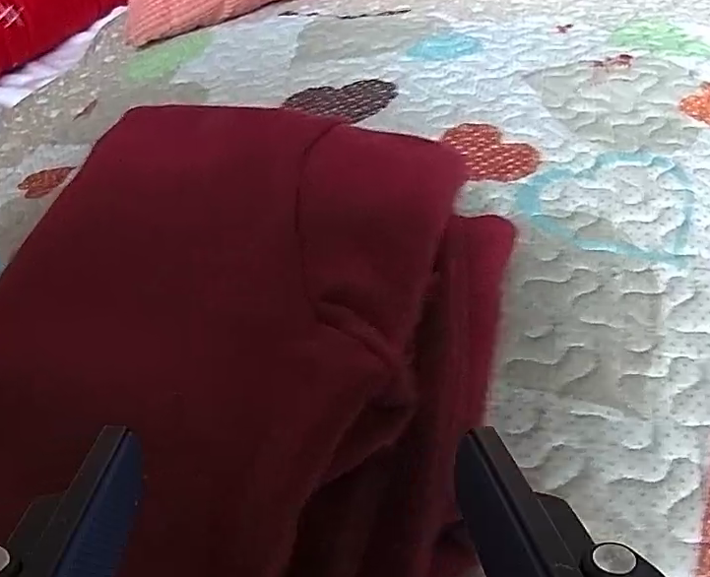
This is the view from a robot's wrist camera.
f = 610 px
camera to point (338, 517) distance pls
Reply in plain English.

Roughly 14.7 cm from the viewpoint.

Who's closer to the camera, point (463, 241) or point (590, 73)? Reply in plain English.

Point (463, 241) is nearer the lens.

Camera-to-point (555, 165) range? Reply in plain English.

31.8 cm, roughly.

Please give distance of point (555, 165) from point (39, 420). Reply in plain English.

It's about 27.9 cm.

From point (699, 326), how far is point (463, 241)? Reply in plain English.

~10.9 cm

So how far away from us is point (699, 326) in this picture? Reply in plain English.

I'd say 22.7 cm.

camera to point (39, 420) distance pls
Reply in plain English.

Around 16.8 cm.

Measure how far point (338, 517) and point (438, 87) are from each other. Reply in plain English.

Roughly 32.2 cm in a straight line.

